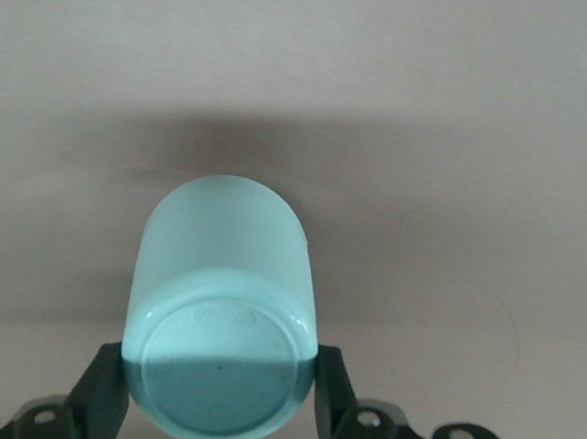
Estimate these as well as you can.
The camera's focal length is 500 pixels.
- How far is the surface at (223, 324) from me, looking through this camera in cm? Roughly is fine.
= 14
- Tell me how far into the scene the surface at (414, 320) sits, measured from the camera. Report lengths in cm. Roughly is fine.
= 28
- How far is it from the surface at (162, 354) over to the surface at (223, 209) in cm? Roughly is fine.
= 6
